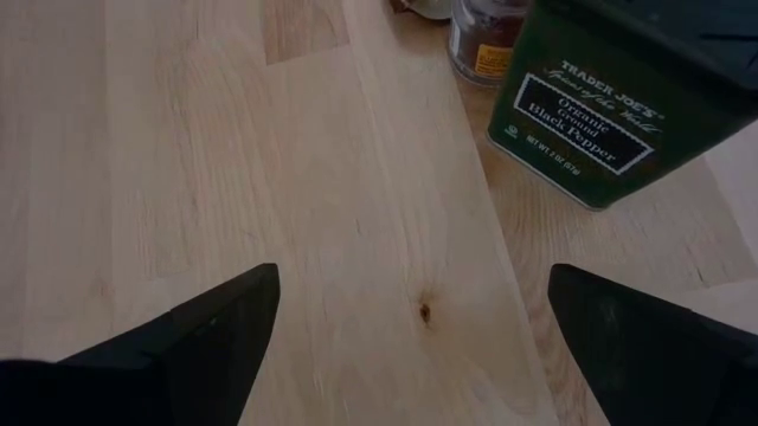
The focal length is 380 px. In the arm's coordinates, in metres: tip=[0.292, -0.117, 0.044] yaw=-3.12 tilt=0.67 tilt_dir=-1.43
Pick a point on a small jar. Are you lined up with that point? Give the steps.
Small jar: pixel (486, 43)
Where the gripper would land if lowered vertically: (419, 300)
Gap right in the image ~ 0.029 m
Gap up in the image ~ 0.092 m
Image right, in the arm's axes = (cos(yaw), sin(yaw)) = (cos(-3.12), sin(-3.12)) = (-1.000, -0.022)
Image up, in the arm's axes = (-sin(yaw), cos(yaw)) = (0.022, -1.000)
Move = gap right * image right + gap up * image up = 0.029 * (-1.000, -0.022) + 0.092 * (0.022, -1.000) = (-0.027, -0.093) m
Target = tip + move = (0.292, -0.117) + (-0.027, -0.093) = (0.265, -0.210) m
Length of the move = sqrt((-0.027)**2 + (-0.093)**2) = 0.097 m
Lined up (within 0.02 m)? 0.097 >= 0.02, so no
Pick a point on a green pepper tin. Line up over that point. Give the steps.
Green pepper tin: pixel (616, 96)
Where the gripper would land if lowered vertically: (419, 300)
Gap right in the image ~ 0.055 m
Gap up in the image ~ 0.046 m
Image right, in the arm's axes = (cos(yaw), sin(yaw)) = (cos(-3.12), sin(-3.12)) = (-1.000, -0.022)
Image up, in the arm's axes = (-sin(yaw), cos(yaw)) = (0.022, -1.000)
Move = gap right * image right + gap up * image up = 0.055 * (-1.000, -0.022) + 0.046 * (0.022, -1.000) = (-0.054, -0.047) m
Target = tip + move = (0.292, -0.117) + (-0.054, -0.047) = (0.238, -0.164) m
Length of the move = sqrt((-0.054)**2 + (-0.047)**2) = 0.072 m
Already lined up (within 0.02 m)? 0.072 >= 0.02, so no
